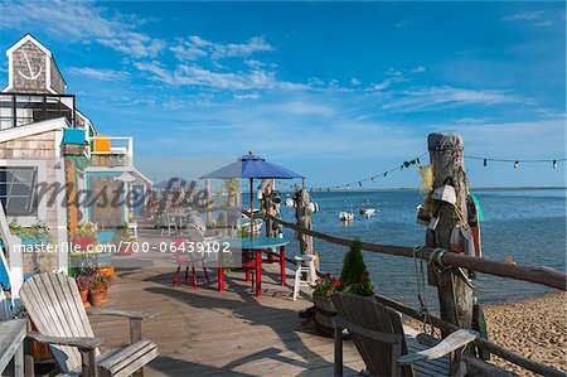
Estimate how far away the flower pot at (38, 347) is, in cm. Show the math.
Endpoints: (29, 321), (45, 360)
Actual size ≈ 36.6 cm
Size in the image = sqrt((45 - 29)^2 + (360 - 321)^2) = 42 px
Focal length ≈ 430 px
Depth = focal length * actual size / size in the image = 430 * 36.6 / 42 = 374.7 cm
